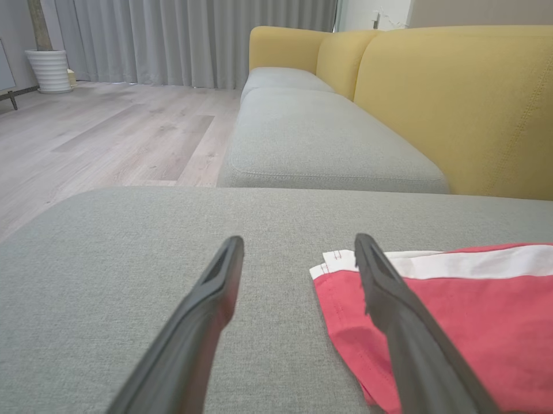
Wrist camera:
the spot at 352,62 z distance from camera:
1.57m
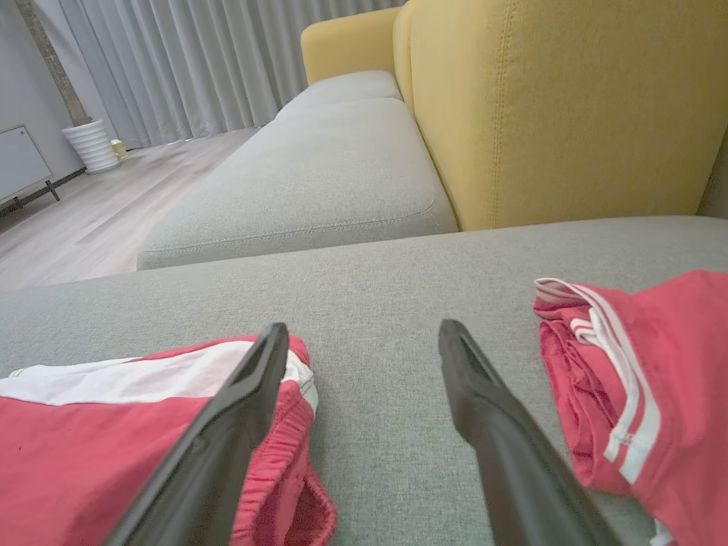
the spot at 670,305 z distance from camera:
0.22m
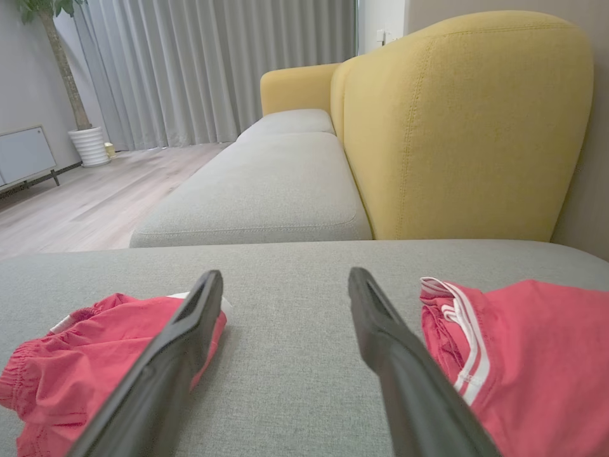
the spot at 51,188 z distance from camera:
2.52m
